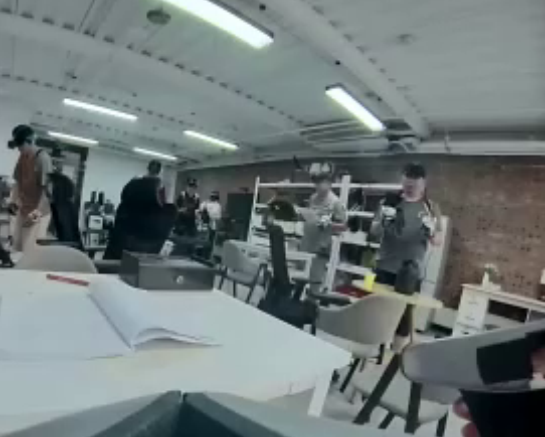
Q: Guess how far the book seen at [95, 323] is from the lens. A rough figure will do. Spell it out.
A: forty centimetres
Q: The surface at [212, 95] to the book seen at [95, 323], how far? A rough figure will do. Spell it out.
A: four hundred seventeen centimetres
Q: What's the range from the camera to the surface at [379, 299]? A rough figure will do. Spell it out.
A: one hundred forty-six centimetres
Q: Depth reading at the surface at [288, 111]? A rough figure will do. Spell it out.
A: four hundred seventy-two centimetres
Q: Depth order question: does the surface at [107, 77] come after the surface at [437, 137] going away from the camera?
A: no
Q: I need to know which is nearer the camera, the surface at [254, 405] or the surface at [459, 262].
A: the surface at [254, 405]
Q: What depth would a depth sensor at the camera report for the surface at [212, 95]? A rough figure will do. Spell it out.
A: four hundred eight centimetres
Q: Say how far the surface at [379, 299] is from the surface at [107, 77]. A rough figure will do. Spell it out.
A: four hundred twenty-four centimetres
